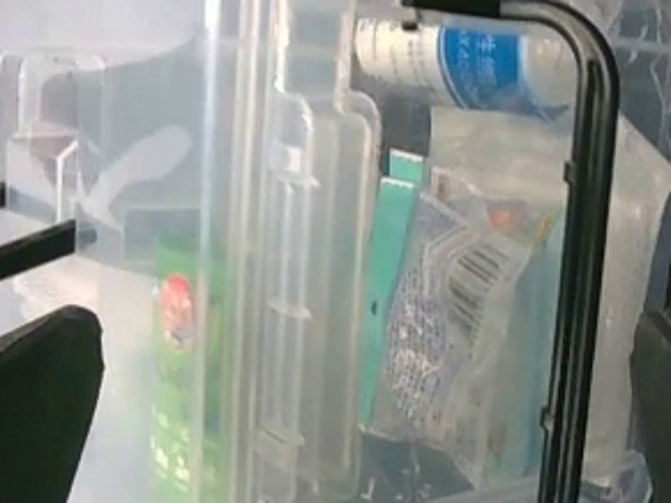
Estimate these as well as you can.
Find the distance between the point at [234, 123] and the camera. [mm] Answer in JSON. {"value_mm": 155}
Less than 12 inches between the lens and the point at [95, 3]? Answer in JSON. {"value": true}
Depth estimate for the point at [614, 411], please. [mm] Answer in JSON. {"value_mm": 231}
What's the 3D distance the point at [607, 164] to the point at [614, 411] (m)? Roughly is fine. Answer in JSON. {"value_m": 0.09}
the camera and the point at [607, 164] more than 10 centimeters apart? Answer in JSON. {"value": true}
